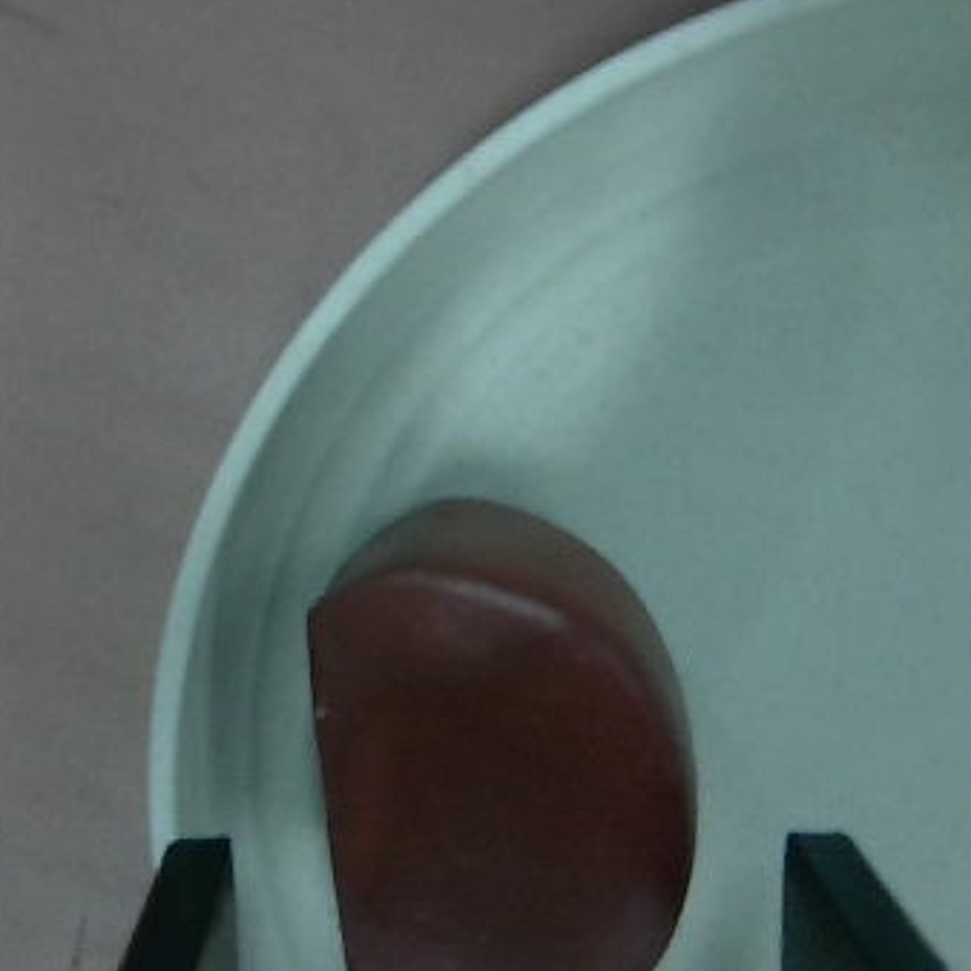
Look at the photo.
1. Work out how far left or right the plate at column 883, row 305 is from the claw.
right: 4.7 cm
2. Tell me the along-axis distance from the gripper's tips to the plate.
1.0 cm
